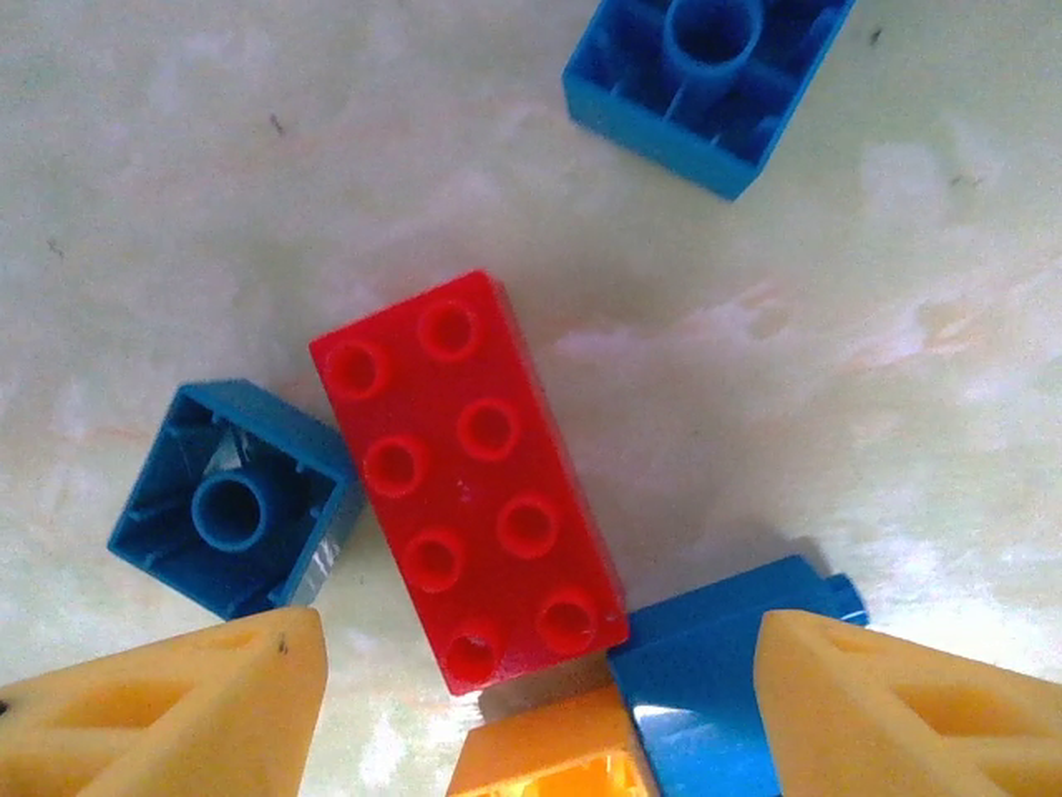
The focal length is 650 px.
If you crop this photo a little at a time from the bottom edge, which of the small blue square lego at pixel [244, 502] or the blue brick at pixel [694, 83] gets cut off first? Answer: the small blue square lego
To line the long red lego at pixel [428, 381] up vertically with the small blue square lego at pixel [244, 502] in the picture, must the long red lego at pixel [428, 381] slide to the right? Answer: no
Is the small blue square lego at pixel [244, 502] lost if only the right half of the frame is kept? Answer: yes
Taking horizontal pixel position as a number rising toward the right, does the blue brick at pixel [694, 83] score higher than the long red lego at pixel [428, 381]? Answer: yes
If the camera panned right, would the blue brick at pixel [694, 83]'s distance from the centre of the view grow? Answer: no
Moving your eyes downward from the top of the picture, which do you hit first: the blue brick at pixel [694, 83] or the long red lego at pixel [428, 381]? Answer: the blue brick
